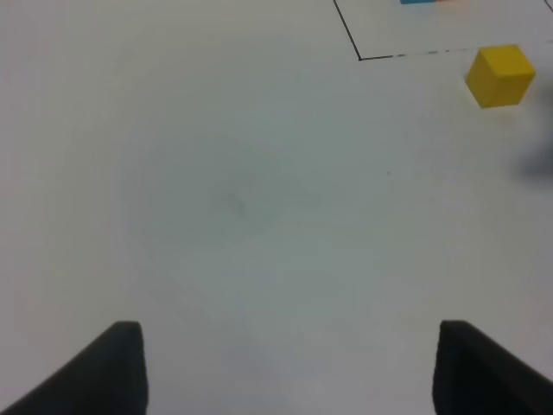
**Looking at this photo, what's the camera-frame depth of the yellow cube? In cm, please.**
44.9

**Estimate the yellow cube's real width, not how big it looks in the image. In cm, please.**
6.0

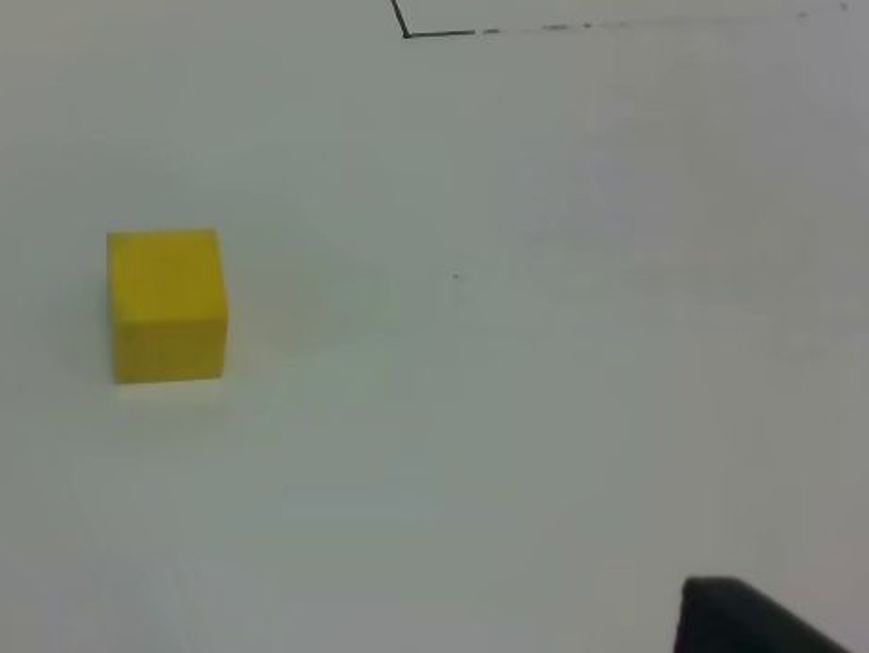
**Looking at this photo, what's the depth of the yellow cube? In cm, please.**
37.7

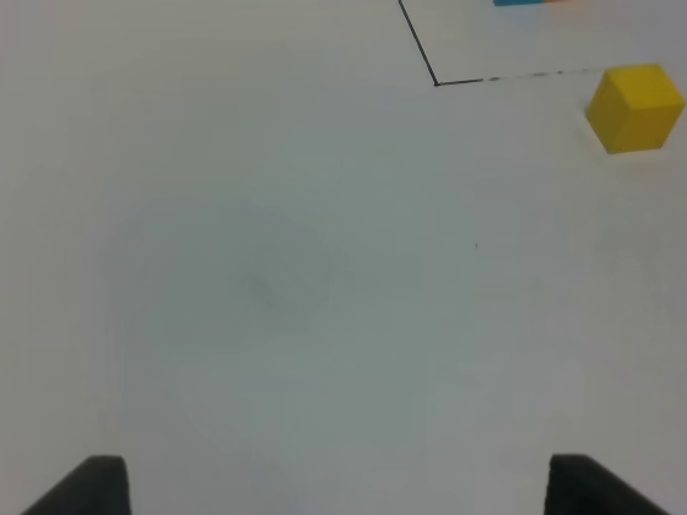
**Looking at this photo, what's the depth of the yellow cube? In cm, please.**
45.0

